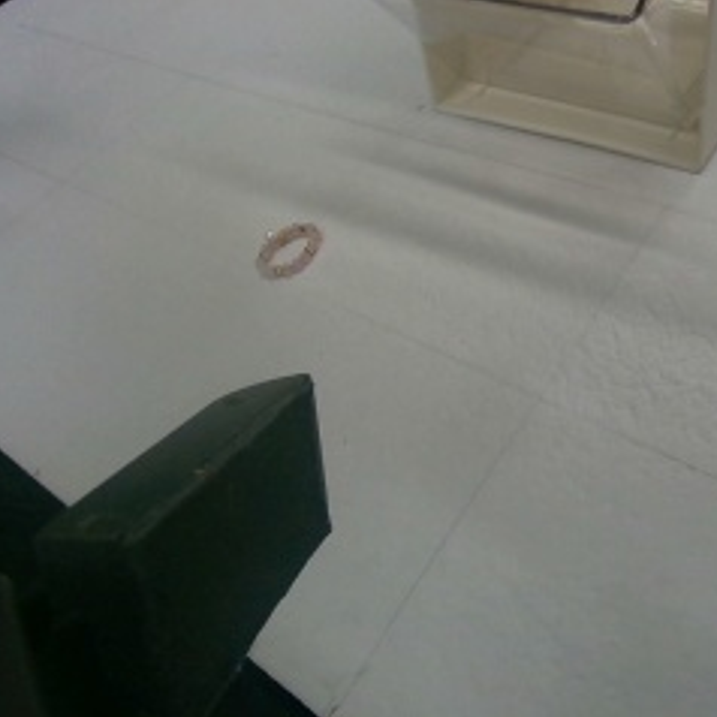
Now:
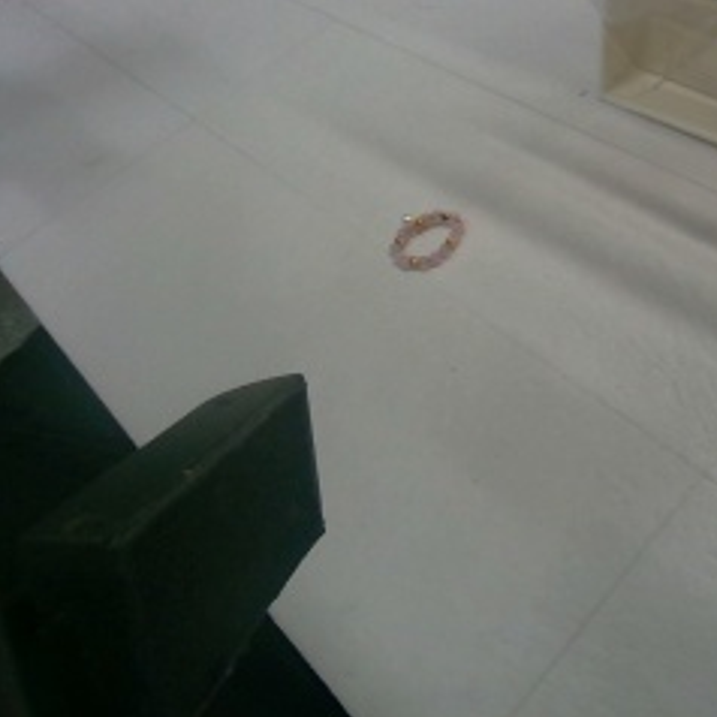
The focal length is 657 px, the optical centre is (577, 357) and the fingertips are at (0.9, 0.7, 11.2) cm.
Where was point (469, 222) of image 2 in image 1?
[325, 230]
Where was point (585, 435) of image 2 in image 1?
[437, 385]
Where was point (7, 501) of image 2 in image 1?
out of view
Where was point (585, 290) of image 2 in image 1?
[430, 269]
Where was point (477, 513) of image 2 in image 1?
[348, 467]
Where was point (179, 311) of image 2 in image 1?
[66, 354]
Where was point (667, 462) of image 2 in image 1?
[507, 394]
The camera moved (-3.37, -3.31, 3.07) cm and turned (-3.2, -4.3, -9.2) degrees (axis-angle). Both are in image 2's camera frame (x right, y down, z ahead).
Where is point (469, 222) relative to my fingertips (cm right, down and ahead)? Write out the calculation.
Match in image 1: (325, 230)
Lens distortion: small
Corrected for the turn = (325, 230) rotated by (3.2, 4.3, 9.2) degrees = (403, 161)
Disparity in x = 403 - 469 = -66 px
Pixels from centre = 403 - 577 = -174 px
Depth = (focal length * move right - pixels from centre * move ahead) / disparity = (657 * (-3.37) - (-174) * 3.07) / (-66) = (-2214.09 - (-534.18)) / (-66) = -1679.91 / (-66) = 25.5 cm
Right of the camera = (x - centre x) * depth / focal length = (469 - 577) * 25.5 / 657 = -4.2 cm
Down from the camera = (y - centre y) * depth / focal length = (222 - 357) * 25.5 / 657 = -5.2 cm
From the fingertips = (right, down, depth) - fingertips = (-4.2, -5.2, 25.5) - (0.9, 0.7, 11.2) = (-5.1, -5.9, 14.3) cm
If I closed now, would that point be between the fingertips? no
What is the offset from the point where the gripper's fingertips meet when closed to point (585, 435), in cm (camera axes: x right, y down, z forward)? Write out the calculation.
Match in image 1: (437, 385)
Lens distortion: small
Corrected for the turn = (437, 385) rotated by (3.2, 4.3, 9.2) degrees = (488, 330)
Disparity in y = 330 - 435 = -105 px
Pixels from centre = 330 - 357 = -27 px
Depth = (focal length * move down - pixels from centre * move ahead) / disparity = (657 * (-3.31) - (-27) * 3.07) / (-105) = (-2174.67 - (-82.89)) / (-105) = -2091.78 / (-105) = 19.9 cm
Right of the camera = (x - centre x) * depth / focal length = (585 - 577) * 19.9 / 657 = 0.2 cm
Down from the camera = (y - centre y) * depth / focal length = (435 - 357) * 19.9 / 657 = 2.4 cm
From the fingertips = (right, down, depth) - fingertips = (0.2, 2.4, 19.9) - (0.9, 0.7, 11.2) = (-0.7, 1.7, 8.7) cm
If I closed now, would that point be between the fingertips? no
